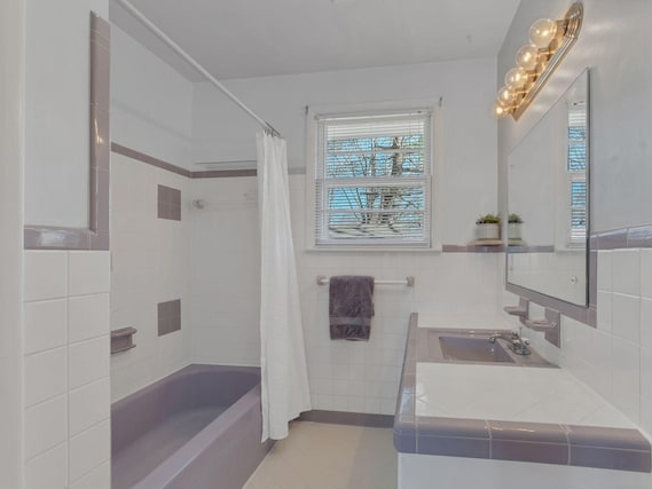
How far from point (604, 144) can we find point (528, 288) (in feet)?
2.82

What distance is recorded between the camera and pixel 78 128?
1.01m

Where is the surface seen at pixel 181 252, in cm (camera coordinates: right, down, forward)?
(-107, 6, 272)

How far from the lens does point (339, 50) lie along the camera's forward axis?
2.36 metres

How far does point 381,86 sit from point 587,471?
94.1 inches

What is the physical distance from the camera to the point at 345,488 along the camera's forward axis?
6.16 feet

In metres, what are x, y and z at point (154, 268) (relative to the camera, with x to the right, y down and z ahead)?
(-1.14, 0.16, 2.41)

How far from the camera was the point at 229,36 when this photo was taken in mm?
2210

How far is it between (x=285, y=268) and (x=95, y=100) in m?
1.44

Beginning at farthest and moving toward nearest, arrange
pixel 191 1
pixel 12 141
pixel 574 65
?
pixel 191 1, pixel 574 65, pixel 12 141

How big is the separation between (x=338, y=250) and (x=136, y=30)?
1843 millimetres

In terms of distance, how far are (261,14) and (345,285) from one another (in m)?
1.70

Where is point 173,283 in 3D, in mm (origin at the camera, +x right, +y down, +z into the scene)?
(-1093, 280, 2617)

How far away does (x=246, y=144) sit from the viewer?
108 inches

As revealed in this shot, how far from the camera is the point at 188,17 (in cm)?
204

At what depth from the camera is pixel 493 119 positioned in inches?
95.5

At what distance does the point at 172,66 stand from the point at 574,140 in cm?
253

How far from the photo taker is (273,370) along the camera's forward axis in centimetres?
214

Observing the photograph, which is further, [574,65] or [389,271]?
[389,271]

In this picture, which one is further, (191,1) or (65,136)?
(191,1)

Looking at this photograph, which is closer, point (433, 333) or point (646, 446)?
point (646, 446)

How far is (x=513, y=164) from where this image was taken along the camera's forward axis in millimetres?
2007

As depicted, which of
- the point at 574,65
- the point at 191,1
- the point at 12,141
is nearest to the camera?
the point at 12,141
